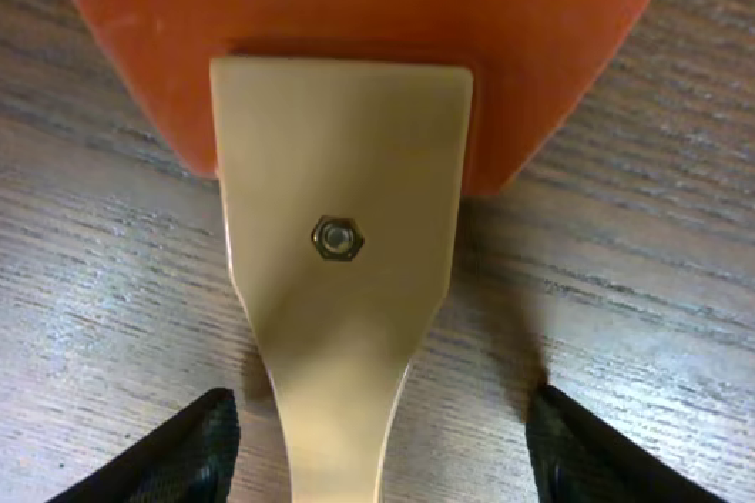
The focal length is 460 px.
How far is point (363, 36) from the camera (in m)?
0.064
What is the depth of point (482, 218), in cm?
8.3
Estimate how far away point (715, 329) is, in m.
0.088
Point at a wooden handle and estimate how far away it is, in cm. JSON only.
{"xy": [342, 131], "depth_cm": 6.1}
